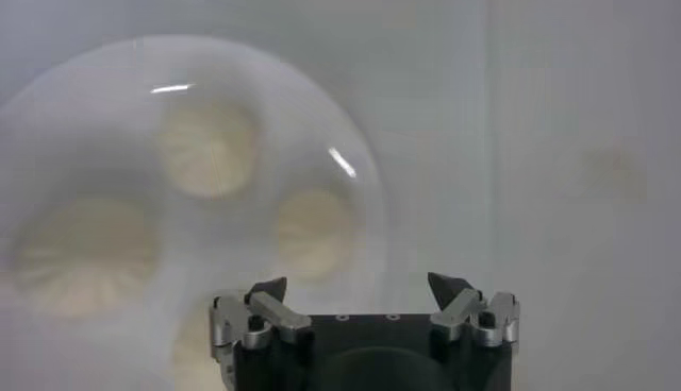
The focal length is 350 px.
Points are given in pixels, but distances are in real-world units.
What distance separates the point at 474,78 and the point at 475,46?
43 millimetres

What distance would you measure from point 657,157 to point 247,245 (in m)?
0.38

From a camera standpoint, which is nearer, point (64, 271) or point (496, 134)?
point (64, 271)

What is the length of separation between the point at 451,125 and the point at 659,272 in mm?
251

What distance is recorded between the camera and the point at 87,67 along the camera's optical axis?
243mm

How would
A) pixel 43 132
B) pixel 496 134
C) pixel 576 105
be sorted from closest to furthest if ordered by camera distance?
pixel 43 132 → pixel 576 105 → pixel 496 134

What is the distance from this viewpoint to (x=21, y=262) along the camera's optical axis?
22.8cm

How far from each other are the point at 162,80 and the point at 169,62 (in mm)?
15

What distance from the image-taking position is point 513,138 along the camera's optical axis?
1.470ft

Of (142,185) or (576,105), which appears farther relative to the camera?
(576,105)

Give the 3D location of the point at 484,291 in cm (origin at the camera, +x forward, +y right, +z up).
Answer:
(45.0, 18.2, -11.6)

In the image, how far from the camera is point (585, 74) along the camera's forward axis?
373 mm

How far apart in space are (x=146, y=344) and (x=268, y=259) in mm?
113

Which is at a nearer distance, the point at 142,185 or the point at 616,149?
the point at 142,185

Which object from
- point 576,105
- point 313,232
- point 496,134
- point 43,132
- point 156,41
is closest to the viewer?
point 43,132

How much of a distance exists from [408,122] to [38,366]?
1.249ft

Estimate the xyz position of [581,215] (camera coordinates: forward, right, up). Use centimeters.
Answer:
(37.9, 26.0, -1.4)

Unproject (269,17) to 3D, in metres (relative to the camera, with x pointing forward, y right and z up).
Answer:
(0.330, -0.069, 0.175)

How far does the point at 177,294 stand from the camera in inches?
10.97

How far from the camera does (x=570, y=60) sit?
1.265 ft

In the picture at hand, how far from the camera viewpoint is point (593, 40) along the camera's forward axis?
36.7 centimetres

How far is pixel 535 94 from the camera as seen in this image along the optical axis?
0.42 metres

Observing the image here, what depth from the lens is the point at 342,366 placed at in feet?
0.44
